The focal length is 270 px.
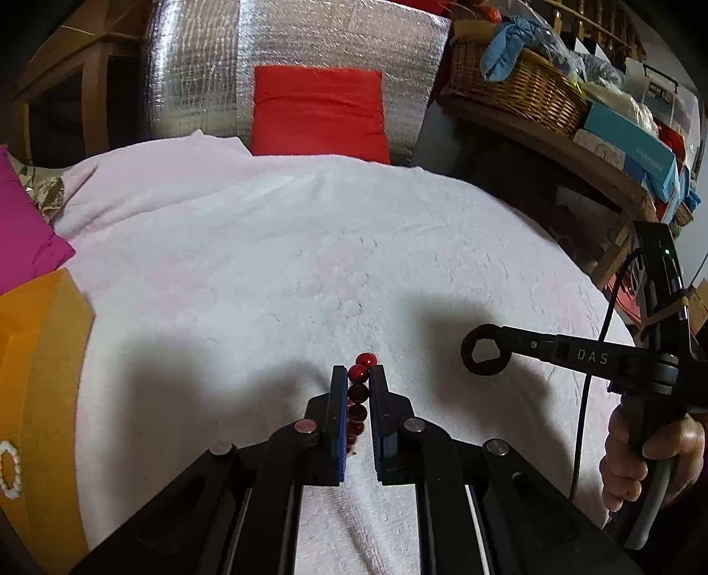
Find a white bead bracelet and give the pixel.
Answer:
(9, 469)

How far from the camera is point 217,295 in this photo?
0.230 meters

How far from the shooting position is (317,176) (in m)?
0.474

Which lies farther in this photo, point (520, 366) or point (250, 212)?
point (250, 212)

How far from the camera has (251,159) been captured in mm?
452

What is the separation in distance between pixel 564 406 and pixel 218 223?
1.507ft

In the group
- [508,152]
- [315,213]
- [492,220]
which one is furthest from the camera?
[508,152]

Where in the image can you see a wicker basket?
[522, 89]

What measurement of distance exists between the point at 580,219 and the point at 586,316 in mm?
552

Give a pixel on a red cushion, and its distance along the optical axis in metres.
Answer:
(319, 111), 0.615 metres

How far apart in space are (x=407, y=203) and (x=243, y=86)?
692mm

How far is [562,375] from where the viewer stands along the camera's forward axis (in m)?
0.225

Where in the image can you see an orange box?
(40,389)

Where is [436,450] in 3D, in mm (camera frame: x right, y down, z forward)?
(21, 38, 60)

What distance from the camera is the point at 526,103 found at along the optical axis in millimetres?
458

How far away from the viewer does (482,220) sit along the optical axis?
46.8cm

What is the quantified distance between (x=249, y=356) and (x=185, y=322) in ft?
0.232

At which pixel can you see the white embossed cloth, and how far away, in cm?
[310, 266], 27.6 cm

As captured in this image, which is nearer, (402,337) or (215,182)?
(402,337)

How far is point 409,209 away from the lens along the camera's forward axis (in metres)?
0.421

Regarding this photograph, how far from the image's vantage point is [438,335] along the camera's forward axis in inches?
9.36

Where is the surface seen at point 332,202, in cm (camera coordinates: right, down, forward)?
(-3.1, -15.3, 39.2)

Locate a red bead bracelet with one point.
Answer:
(359, 394)
